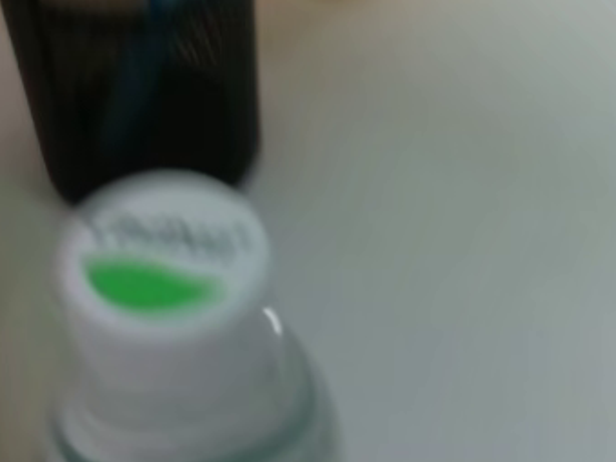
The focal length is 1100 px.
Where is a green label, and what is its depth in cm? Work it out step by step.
Position in the image: (142, 286)
Edges: (90, 279), (221, 296)
Size in the image = sqrt((221 - 90)^2 + (296 - 279)^2) = 132 px
Real size ≈ 2.0 cm
Depth = focal length * real size / size in the image = 1100 * 2.0 / 132 = 16.7 cm
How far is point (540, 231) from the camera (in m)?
0.401
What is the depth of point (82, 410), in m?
0.189
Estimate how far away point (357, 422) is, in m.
0.347
